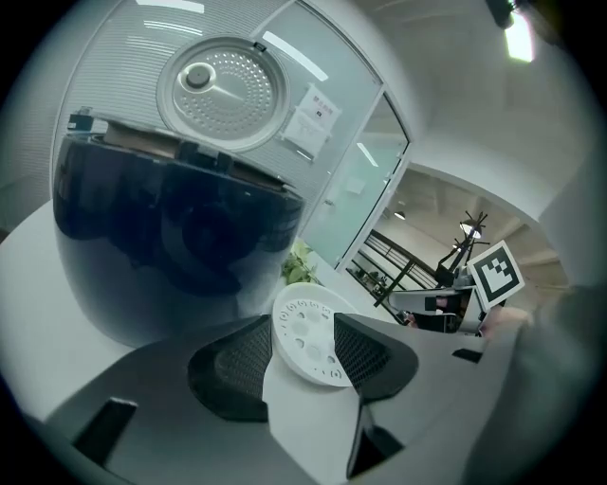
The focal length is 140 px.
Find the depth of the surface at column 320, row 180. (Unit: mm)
around 1194mm
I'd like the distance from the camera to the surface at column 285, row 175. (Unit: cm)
around 103.0cm
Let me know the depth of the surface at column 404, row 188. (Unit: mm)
around 3961mm
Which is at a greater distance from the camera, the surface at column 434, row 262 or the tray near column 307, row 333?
the surface at column 434, row 262
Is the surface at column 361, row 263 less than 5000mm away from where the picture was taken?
yes
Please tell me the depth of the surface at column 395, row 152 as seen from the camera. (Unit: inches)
around 59.9in
